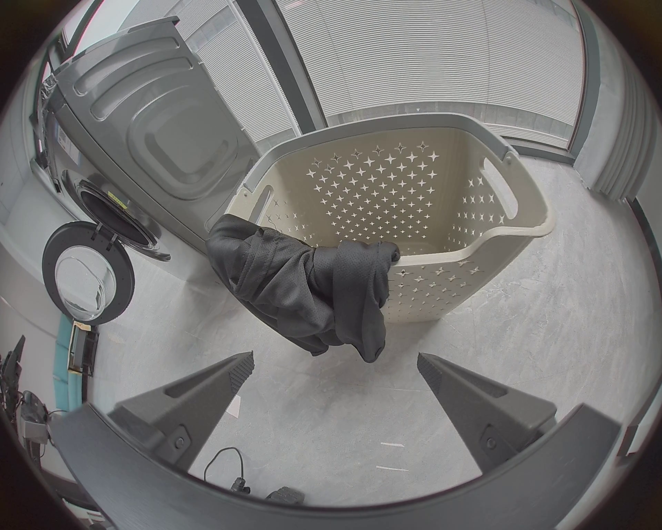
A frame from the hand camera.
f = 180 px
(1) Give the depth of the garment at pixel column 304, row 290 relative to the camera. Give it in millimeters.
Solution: 155 millimeters or so.
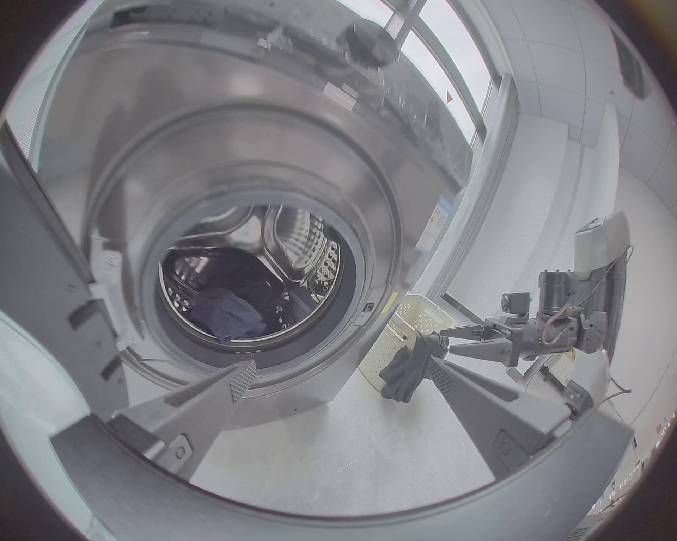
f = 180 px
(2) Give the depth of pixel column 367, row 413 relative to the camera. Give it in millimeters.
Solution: 576 millimeters or so.
